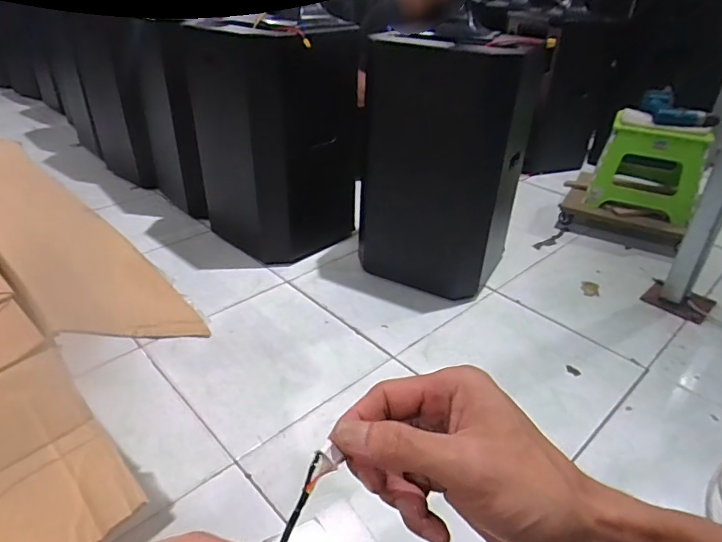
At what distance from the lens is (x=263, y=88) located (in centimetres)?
109.2

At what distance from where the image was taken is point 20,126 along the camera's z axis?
2.22m

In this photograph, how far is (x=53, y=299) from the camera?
0.53 metres

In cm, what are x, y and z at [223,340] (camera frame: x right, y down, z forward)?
(-30.9, 15.5, 109.5)

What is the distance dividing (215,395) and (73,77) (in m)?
1.44

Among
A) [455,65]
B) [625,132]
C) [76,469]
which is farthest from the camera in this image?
[625,132]

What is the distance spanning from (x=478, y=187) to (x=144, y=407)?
82.9 cm

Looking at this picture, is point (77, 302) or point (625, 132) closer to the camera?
point (77, 302)

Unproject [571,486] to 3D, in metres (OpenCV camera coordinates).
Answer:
(0.090, 0.093, 0.210)

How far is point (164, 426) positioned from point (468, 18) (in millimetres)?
1055

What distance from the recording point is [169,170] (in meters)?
1.58

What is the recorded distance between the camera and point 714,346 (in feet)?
3.73

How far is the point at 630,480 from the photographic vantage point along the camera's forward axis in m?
0.88

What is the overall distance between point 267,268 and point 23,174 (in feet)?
2.03

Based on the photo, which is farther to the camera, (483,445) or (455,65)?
(455,65)

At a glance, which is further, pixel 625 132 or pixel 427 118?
pixel 625 132

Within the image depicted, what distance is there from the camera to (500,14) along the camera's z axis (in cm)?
202.2

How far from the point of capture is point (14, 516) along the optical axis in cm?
38.0

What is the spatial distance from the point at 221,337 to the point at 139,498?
0.74 m

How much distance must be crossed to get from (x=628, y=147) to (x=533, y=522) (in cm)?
148.9

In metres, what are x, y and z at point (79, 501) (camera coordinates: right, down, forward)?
(-0.224, 0.183, 0.389)

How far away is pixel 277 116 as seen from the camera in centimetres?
113.9

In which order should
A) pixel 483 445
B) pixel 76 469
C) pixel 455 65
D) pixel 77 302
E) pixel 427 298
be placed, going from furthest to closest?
1. pixel 427 298
2. pixel 455 65
3. pixel 77 302
4. pixel 76 469
5. pixel 483 445
